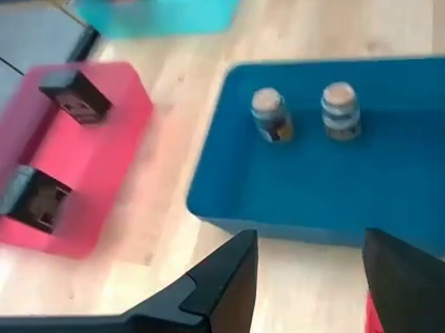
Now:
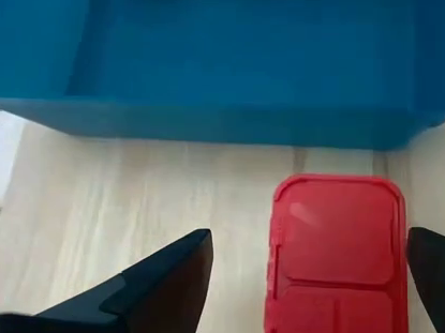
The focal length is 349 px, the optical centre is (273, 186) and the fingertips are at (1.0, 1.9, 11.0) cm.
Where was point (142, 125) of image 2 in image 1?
[280, 235]
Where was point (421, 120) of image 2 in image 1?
out of view
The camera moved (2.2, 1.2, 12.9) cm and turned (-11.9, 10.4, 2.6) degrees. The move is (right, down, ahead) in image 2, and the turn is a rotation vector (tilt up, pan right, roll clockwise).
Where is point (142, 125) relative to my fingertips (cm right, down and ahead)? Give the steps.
Same point in image 1: (280, 235)
Lens distortion: small
With the camera's turn undone = (280, 235) rotated by (11.9, -10.4, -2.6) degrees = (217, 163)
Shift in x = 217 − 142 = 75 px
Pixels from centre = 217 − 273 = -56 px
Depth = (focal length × move right − pixels from centre × move ahead) / shift = (349 × 2.2 − (-56) × 12.9) / 75 = (767.8 − (-722.4)) / 75 = 1490.2 / 75 = 19.9 cm
Right of the camera = (x − centre x) × depth / focal length = (142 − 273) × 19.9 / 349 = -7.5 cm
Down from the camera = (y − centre y) × depth / focal length = (125 − 186) × 19.9 / 349 = -3.5 cm
From the fingertips = (right, down, depth) − fingertips = (-7.5, -3.5, 19.9) − (1.0, 1.9, 11.0) = (-8.5, -5.4, 8.9) cm
Would the fingertips close on that exact spot? no
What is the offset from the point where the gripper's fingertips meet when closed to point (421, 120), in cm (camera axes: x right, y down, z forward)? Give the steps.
Same point in image 1: out of view, so can't triangulate
Estimated depth ≈ 15.1 cm
Right of the camera = (x − centre x) × depth / focal length = (421 − 273) × 15.1 / 349 = 6.4 cm
Down from the camera = (y − centre y) × depth / focal length = (120 − 186) × 15.1 / 349 = -2.9 cm
From the fingertips = (right, down, depth) − fingertips = (6.4, -2.9, 15.1) − (1.0, 1.9, 11.0) = (5.4, -4.8, 4.1) cm
Would the fingertips close on that exact spot? no
